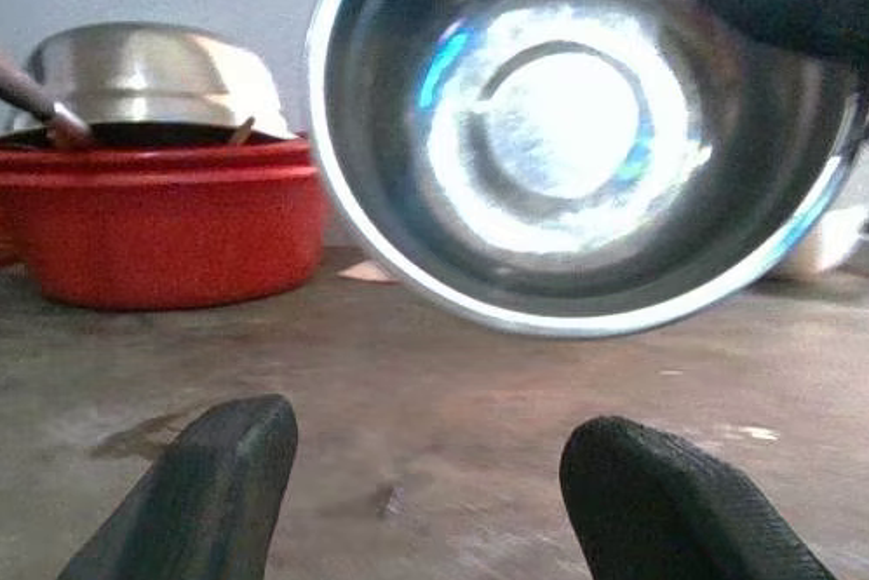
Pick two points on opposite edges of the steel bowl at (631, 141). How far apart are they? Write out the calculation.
Real span ≈ 12.4 cm
Edge pixels: (314, 141), (859, 141)
Span in the image = 859 - 314 = 545 px
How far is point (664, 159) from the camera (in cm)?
18.4
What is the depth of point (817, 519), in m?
0.23
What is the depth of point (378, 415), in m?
0.31
